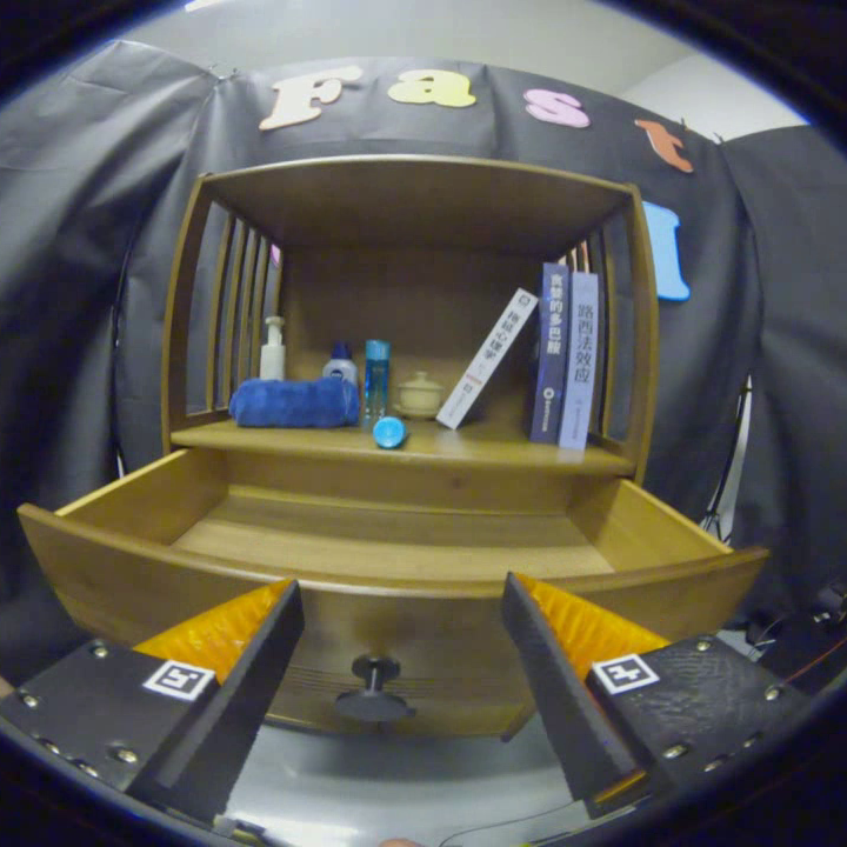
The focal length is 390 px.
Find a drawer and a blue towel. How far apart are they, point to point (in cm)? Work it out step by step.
Drawer: pixel (399, 539), depth: about 42.6 cm
Blue towel: pixel (273, 401), depth: about 45.5 cm
Offset across the image: about 24.1 cm
Depth offset = 45.5 - 42.6 = 2.9 cm
Distance = sqrt(offset across the image^2 + depth offset^2) = sqrt(24.1^2 + 2.9^2) = 24.3 cm
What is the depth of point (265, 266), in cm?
58.1
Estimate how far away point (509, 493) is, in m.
0.48
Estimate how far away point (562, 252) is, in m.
0.57
